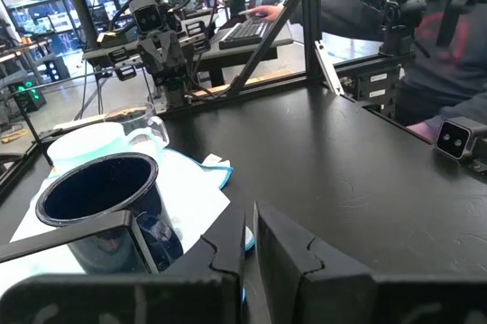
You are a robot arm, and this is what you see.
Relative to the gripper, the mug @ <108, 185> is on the left.
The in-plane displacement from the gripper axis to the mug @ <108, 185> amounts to 125 mm left and 64 mm down.
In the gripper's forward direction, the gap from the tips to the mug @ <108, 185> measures 171 mm.
